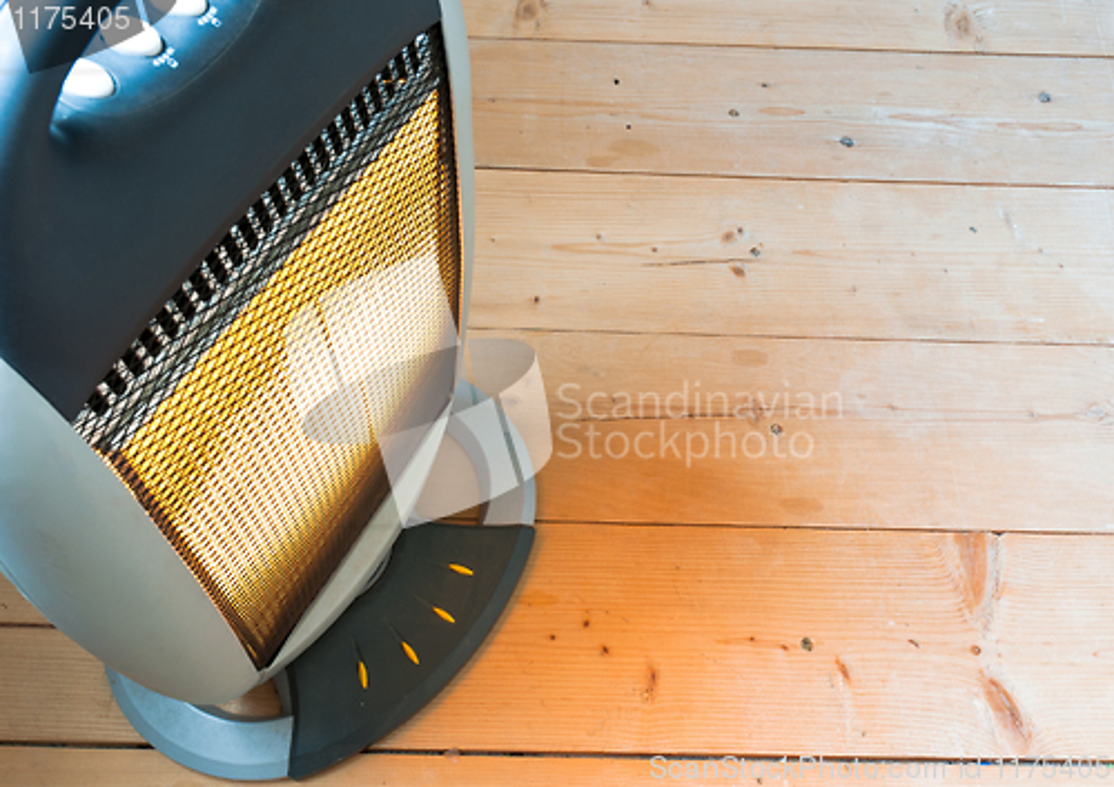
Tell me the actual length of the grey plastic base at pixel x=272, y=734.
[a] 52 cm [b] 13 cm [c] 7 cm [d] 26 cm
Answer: d
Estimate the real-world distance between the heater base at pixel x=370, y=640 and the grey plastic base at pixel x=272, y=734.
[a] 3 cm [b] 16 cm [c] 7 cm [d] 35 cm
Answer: c
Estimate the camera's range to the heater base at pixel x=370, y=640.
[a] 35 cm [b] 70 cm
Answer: b
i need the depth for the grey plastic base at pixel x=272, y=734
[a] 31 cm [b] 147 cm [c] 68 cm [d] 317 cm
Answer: c
